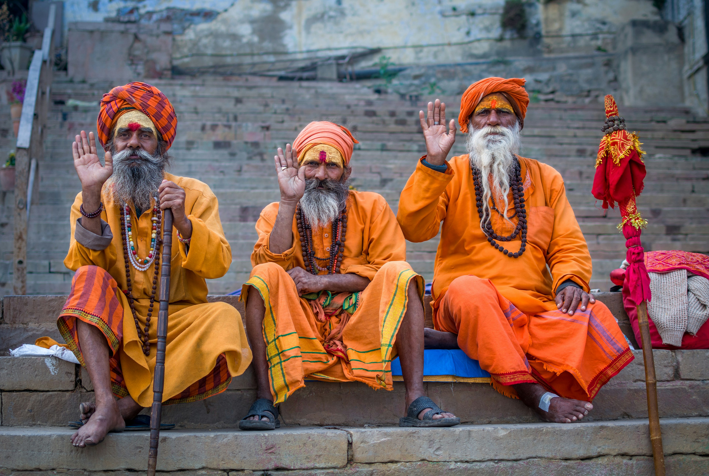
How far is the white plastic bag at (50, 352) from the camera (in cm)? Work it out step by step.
Edges: (10, 351), (77, 358)
Physical size ≈ 35.7 cm
Apparent size = √((77 - 10)² + (358 - 351)²) = 67 px
Focal length ≈ 590 px
Depth = focal length · physical size / apparent size = 590 · 35.7 / 67 = 314.4 cm
